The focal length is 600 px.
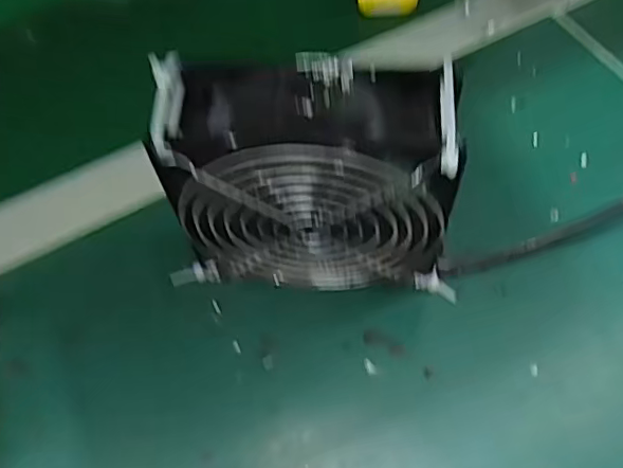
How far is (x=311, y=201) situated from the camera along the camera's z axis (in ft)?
0.849

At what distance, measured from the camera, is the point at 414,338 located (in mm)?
303

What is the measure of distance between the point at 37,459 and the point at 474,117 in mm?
302

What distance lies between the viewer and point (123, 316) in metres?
0.321

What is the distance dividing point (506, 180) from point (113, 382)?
0.241 metres

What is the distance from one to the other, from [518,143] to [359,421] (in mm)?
191

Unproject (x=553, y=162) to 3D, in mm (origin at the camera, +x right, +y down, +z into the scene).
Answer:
(141, -41, 352)

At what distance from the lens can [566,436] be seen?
0.278 m

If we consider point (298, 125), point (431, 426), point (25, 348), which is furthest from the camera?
point (25, 348)

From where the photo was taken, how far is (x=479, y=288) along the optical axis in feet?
1.037

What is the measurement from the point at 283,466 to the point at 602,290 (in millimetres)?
184

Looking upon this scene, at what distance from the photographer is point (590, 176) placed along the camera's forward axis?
344mm

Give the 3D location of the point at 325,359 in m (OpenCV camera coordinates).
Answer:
(0.007, 0.062, 0.301)

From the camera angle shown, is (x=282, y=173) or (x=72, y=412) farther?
(x=72, y=412)

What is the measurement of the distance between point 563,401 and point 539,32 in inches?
9.61

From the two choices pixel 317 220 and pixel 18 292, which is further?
pixel 18 292

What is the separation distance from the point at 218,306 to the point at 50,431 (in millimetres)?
99

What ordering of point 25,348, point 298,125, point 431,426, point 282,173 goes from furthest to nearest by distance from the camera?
point 25,348
point 431,426
point 282,173
point 298,125

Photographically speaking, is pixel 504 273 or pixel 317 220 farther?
pixel 504 273

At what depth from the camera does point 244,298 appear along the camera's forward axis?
0.319 metres

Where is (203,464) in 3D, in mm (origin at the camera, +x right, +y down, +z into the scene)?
(-50, 107, 279)

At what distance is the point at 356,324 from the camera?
0.309 meters

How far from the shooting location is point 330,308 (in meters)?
0.315
